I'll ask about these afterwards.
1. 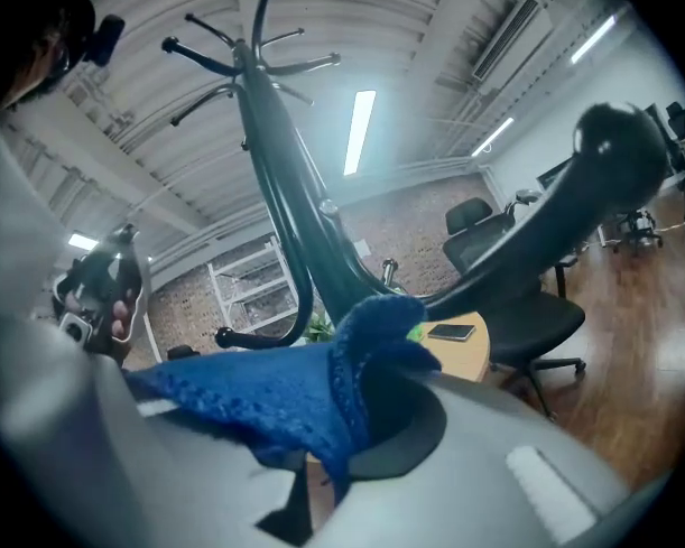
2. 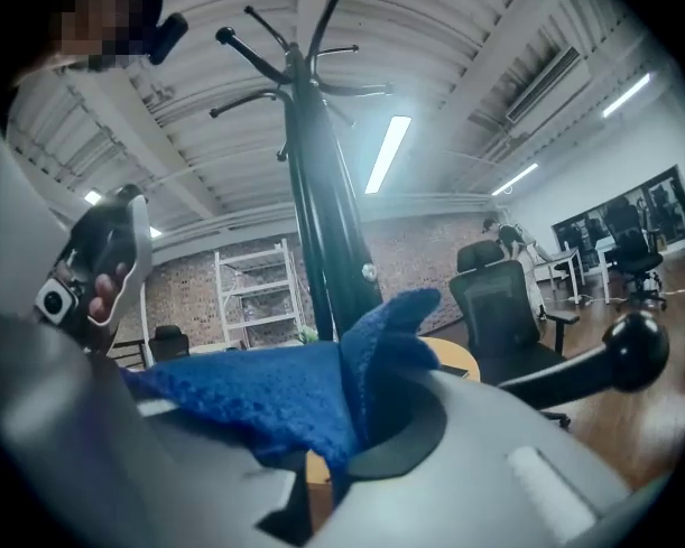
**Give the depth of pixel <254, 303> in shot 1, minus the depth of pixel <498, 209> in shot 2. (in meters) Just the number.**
-0.91

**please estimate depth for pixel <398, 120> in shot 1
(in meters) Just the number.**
1.82

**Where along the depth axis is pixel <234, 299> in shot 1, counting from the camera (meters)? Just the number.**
1.97

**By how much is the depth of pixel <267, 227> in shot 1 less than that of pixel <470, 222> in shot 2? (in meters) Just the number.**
0.80

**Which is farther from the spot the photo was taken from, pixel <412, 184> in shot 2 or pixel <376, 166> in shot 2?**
pixel <412, 184> in shot 2

